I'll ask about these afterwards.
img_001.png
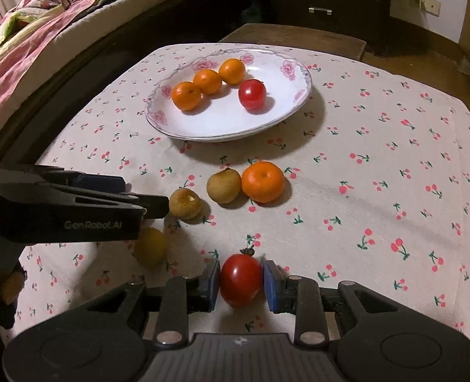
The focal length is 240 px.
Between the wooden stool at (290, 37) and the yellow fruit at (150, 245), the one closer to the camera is the yellow fruit.
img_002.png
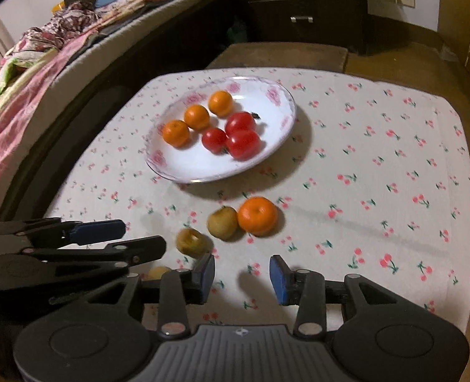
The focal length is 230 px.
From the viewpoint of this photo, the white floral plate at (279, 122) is 26cm away.
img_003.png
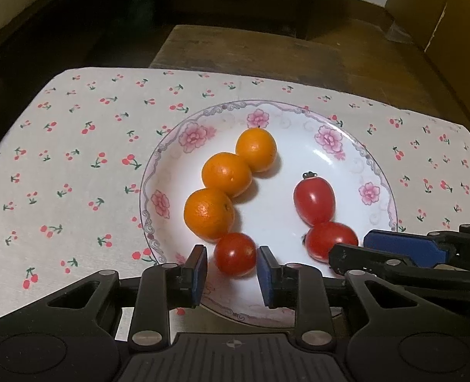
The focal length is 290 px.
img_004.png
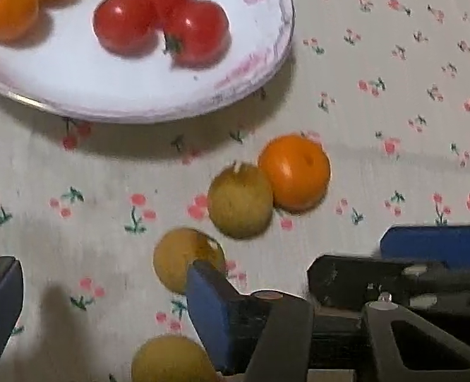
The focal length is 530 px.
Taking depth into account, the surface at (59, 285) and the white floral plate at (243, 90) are 11cm apart.
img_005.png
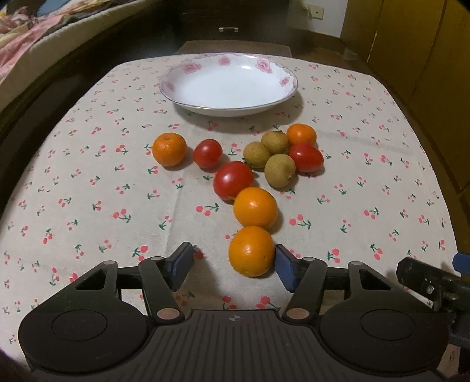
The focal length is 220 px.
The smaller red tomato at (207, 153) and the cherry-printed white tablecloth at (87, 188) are 14cm apart.
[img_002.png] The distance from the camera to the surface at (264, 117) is 28cm.
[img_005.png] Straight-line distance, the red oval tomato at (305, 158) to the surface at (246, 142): 7cm.
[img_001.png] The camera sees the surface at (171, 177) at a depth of 23cm.
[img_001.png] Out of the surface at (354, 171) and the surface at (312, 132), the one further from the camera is the surface at (312, 132).
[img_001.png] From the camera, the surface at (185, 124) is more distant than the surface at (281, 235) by 8cm.
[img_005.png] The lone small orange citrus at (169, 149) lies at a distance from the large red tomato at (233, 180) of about 7cm.
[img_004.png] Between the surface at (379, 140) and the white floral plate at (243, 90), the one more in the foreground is the white floral plate at (243, 90).
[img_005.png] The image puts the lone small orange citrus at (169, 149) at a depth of 20cm.
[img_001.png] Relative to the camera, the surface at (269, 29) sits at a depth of 44cm.
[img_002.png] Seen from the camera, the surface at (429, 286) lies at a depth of 13cm.
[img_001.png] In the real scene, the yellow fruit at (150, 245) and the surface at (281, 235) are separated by 10cm, point to point.
